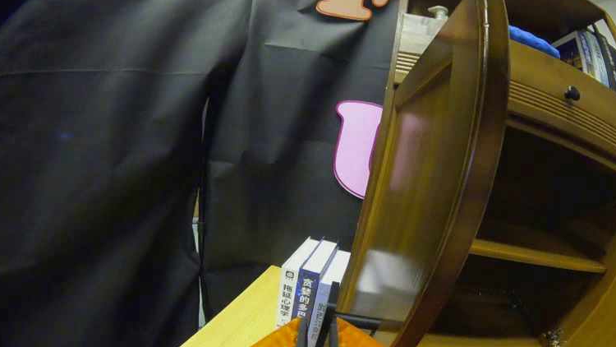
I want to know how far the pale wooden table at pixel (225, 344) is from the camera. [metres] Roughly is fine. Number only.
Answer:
0.41
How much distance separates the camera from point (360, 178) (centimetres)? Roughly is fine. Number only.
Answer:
67
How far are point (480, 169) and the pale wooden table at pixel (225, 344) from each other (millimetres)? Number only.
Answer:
557
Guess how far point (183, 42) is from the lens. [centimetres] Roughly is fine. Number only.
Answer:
45
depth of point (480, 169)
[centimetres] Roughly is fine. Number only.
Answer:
10
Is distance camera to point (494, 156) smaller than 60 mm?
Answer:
No.
